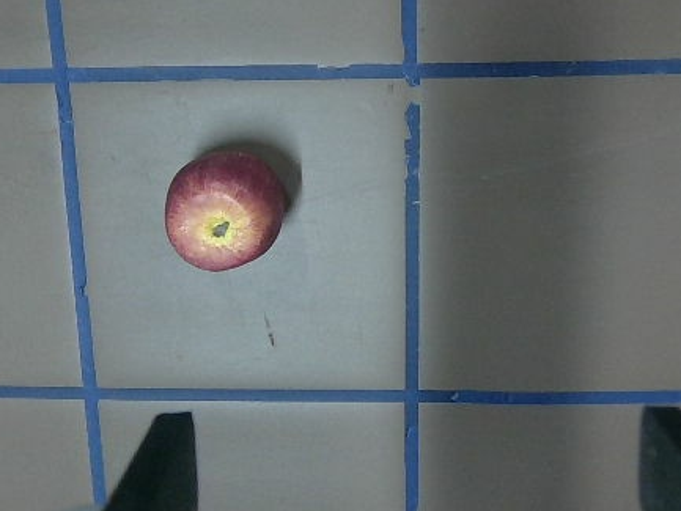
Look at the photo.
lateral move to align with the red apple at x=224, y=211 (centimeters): left by 10
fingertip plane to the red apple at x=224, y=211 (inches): 11
